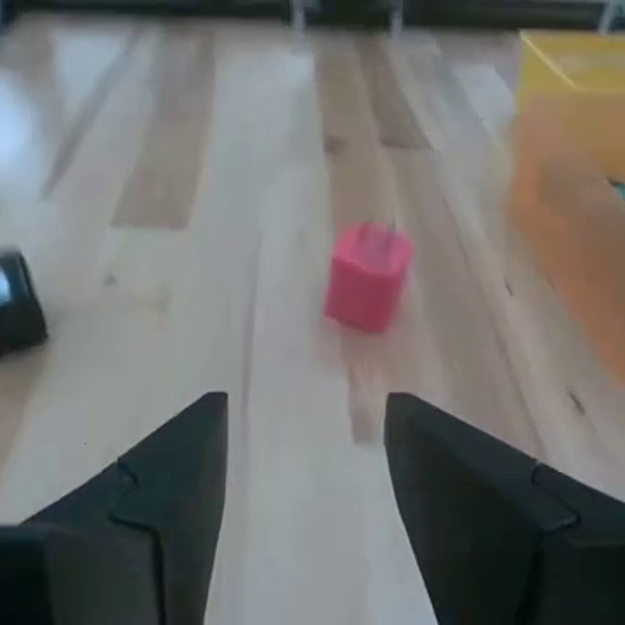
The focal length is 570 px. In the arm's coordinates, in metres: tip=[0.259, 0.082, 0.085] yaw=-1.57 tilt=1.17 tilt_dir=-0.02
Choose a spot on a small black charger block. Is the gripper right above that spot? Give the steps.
Small black charger block: at (0, 306)
Where the gripper would land: (272, 615)
Error right in the image ≈ -0.118 m
Error up in the image ≈ 0.113 m
Image right, in the arm's axes = (cos(yaw), sin(yaw)) = (cos(-1.57), sin(-1.57)) = (0.001, -1.000)
Image up, in the arm's axes = (-sin(yaw), cos(yaw)) = (1.000, 0.001)
Move = error right × image right + error up × image up = -0.118 × (0.001, -1.000) + 0.113 × (1.000, 0.001) = (0.113, 0.118) m
Goal = tip + move = (0.259, 0.082) + (0.113, 0.118) = (0.372, 0.200) m
Length of the move = √(0.113² + 0.118²) = 0.163 m
Lined up (within 0.02 m)? 0.163 ≥ 0.02, so no
